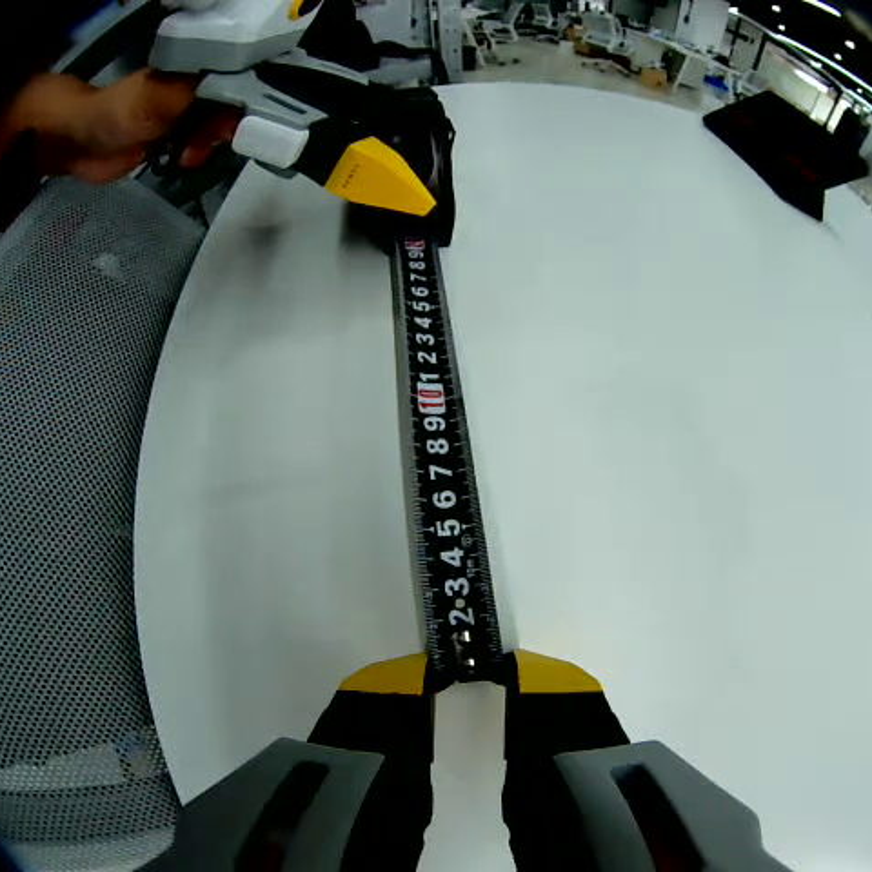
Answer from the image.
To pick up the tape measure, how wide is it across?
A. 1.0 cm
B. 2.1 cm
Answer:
B
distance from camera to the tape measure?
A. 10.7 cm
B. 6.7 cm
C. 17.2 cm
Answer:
A
